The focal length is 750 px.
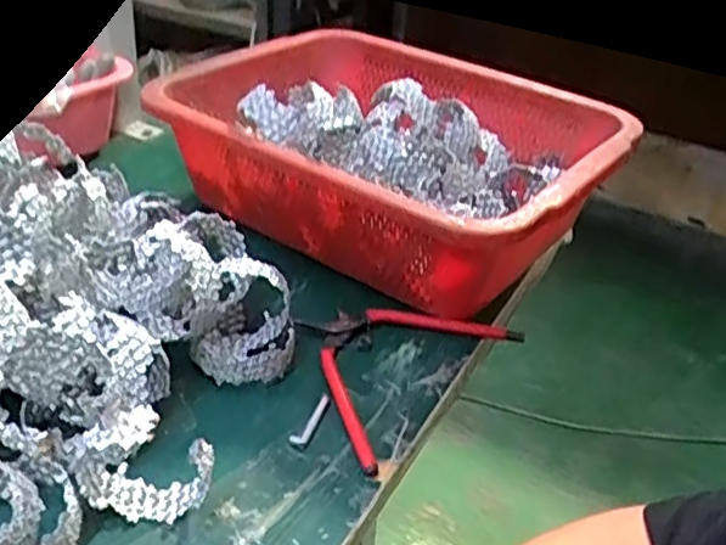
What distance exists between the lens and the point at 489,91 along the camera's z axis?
621mm

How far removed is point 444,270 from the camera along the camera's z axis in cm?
47.2

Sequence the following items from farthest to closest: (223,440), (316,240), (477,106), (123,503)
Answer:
(477,106) > (316,240) > (223,440) > (123,503)

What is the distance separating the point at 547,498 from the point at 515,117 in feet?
2.905

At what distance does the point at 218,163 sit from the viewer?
552 millimetres

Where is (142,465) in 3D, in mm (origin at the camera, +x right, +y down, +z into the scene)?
(-117, 102, 396)

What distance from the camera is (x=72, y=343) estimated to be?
371 mm

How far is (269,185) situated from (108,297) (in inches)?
6.27

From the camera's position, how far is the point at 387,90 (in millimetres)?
577

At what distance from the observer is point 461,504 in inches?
49.95

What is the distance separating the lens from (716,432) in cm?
152.7

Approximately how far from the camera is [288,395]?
0.451m

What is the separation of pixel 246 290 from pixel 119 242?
3.23 inches

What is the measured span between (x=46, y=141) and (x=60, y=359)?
152 millimetres

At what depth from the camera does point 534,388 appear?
1.491 metres

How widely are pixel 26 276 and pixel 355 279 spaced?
23.3cm

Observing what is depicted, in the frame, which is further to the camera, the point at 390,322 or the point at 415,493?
the point at 415,493

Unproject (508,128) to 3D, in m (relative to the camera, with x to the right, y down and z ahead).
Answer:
(0.121, -0.120, 0.622)

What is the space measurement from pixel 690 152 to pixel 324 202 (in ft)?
4.124

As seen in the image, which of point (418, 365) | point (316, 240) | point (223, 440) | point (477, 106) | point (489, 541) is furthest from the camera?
point (489, 541)

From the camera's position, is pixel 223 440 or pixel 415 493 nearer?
pixel 223 440

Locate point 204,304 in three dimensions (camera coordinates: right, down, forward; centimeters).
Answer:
(-9.0, 1.8, 42.5)

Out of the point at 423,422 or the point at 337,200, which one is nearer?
the point at 423,422
